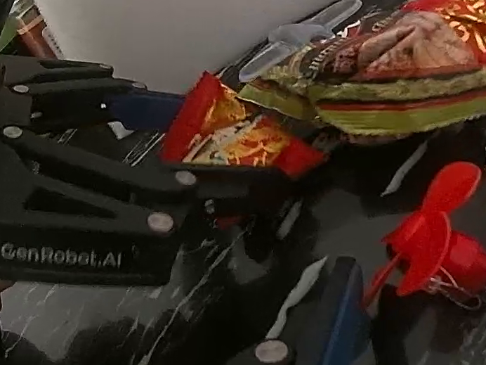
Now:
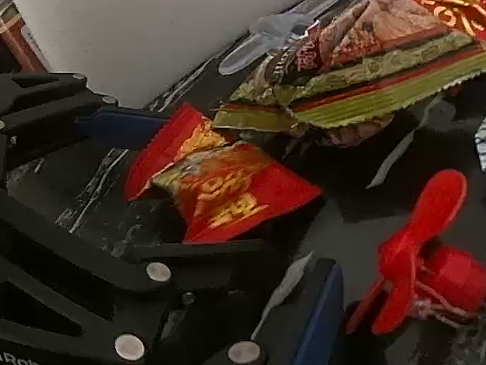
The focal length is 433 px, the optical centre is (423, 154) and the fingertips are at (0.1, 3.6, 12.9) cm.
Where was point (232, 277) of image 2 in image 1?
[254, 279]
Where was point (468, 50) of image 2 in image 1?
out of view
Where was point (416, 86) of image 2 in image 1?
[439, 113]
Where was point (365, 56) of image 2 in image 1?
[399, 78]
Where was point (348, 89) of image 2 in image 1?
[376, 103]
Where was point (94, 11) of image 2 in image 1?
[112, 16]
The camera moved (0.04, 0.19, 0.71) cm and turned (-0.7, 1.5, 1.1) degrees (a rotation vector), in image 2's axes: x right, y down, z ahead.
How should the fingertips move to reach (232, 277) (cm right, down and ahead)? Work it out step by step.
Match in image 1: (254, 279)
Lens distortion: large, but it mostly cancels out here
With the camera's turn undone = (254, 279) rotated by (0.7, -1.5, -1.1) degrees = (244, 278)
Shift in x = 244 - 232 = 12 px
Pixels from centre = 244 - 423 = -179 px
Depth = (focal length × move right - pixels from centre × move ahead) / shift = (433 × 0.04 - (-179) × 0.71) / 12 = (17.32 - (-127.09)) / 12 = 144.41 / 12 = 12.0 cm
Right of the camera ≈ -5.9 cm
Down from the camera ≈ 3.8 cm
Offset = (right, down, depth) - fingertips = (-5.9, 3.8, 12.0) - (0.1, 3.6, 12.9) = (-6.0, 0.2, -0.9) cm
Would closing now pinch that exact spot? no
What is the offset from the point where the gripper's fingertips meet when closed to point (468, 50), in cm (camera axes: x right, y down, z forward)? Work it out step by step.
Match in image 1: out of view, so can't triangulate
Estimated depth ≈ 14.2 cm
Right of the camera = (x - centre x) × depth / focal length = (468 - 423) × 14.2 / 433 = 1.5 cm
Down from the camera = (y - centre y) × depth / focal length = (50 - 154) × 14.2 / 433 = -3.4 cm
Offset = (right, down, depth) - fingertips = (1.5, -3.4, 14.2) - (0.1, 3.6, 12.9) = (1.4, -7.0, 1.3) cm
Would closing now pinch that exact spot? no
